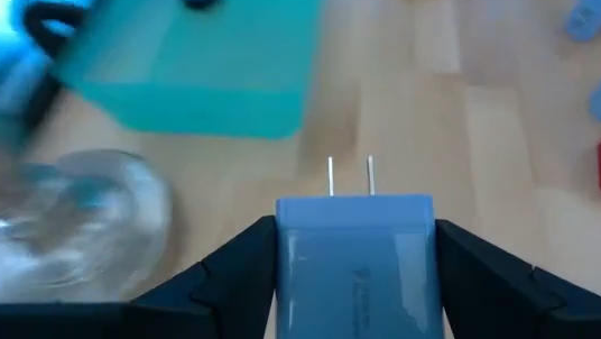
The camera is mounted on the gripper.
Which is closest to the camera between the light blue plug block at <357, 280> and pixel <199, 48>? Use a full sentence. Looking at the light blue plug block at <357, 280> and pixel <199, 48>, the camera sits closer to the light blue plug block at <357, 280>.
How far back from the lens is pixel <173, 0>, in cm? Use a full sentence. Looking through the camera, pixel <173, 0> is about 42.2 centimetres away.
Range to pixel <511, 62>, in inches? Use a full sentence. The camera sees pixel <511, 62> at a depth of 13.3 inches.
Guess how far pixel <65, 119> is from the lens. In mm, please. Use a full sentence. The distance between the lens and pixel <65, 119> is 352 millimetres.
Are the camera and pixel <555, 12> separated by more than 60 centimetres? no
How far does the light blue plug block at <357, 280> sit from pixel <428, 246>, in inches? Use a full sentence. From pixel <428, 246> to the light blue plug block at <357, 280> it is 0.8 inches.
